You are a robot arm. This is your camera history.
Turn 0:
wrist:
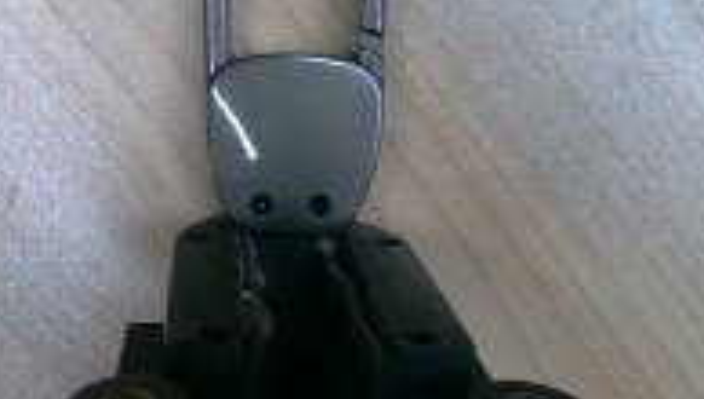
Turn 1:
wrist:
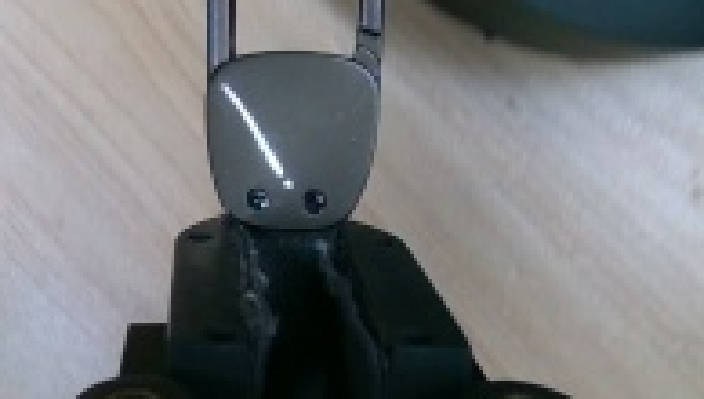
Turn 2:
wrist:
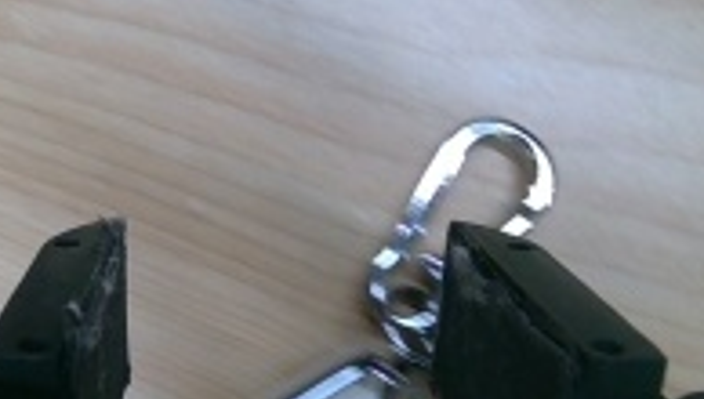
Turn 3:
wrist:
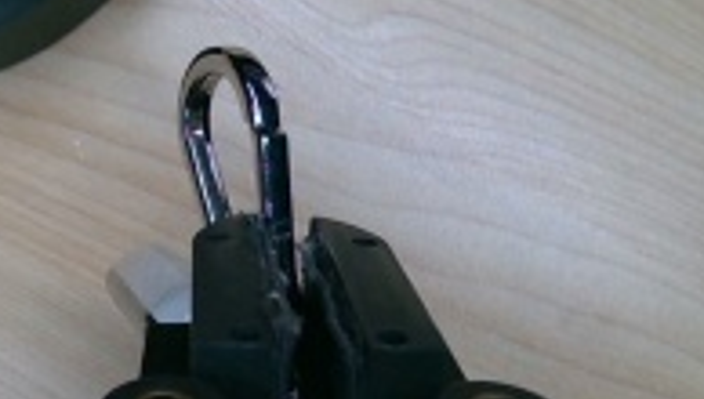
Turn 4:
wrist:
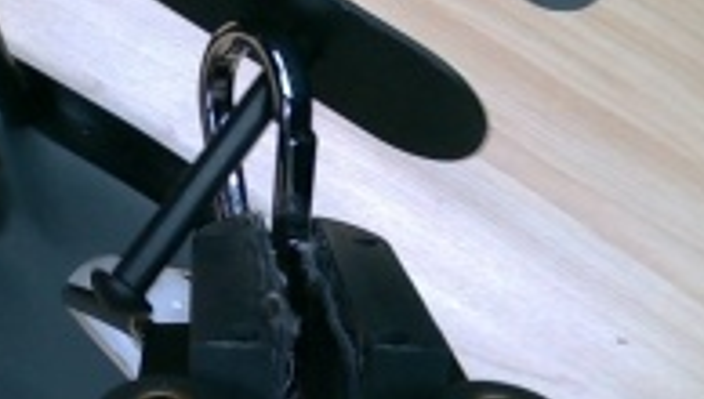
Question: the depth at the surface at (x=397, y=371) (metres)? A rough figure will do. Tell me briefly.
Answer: Estimated at 0.08 meters.

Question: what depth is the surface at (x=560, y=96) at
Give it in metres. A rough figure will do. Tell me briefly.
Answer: I'd estimate 0.33 meters.

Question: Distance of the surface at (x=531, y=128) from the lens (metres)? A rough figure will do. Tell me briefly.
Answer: The surface at (x=531, y=128) sits about 0.33 meters away.

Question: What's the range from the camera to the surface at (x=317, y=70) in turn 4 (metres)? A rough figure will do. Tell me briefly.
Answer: 0.10 meters.

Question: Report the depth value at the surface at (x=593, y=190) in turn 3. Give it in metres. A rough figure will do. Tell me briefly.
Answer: Close to 0.24 meters.

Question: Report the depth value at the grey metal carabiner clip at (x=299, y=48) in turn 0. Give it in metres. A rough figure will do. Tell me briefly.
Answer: Its depth is about 0.09 meters.

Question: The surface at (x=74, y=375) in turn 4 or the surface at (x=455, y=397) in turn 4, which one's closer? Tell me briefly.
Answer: The surface at (x=455, y=397) in turn 4 is nearer.

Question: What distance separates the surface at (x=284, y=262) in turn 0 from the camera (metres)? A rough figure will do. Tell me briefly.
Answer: The surface at (x=284, y=262) in turn 0 sits about 0.09 meters away.

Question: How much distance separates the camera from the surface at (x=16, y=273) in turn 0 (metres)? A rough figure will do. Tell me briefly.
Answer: Looks like 0.10 meters.

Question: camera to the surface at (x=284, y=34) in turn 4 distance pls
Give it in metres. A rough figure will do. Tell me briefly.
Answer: Close to 0.10 meters.

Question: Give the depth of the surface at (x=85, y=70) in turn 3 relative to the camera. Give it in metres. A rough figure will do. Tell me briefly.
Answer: Somewhere near 0.21 meters.

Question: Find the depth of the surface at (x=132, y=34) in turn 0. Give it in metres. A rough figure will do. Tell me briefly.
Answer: I'd estimate 0.10 meters.

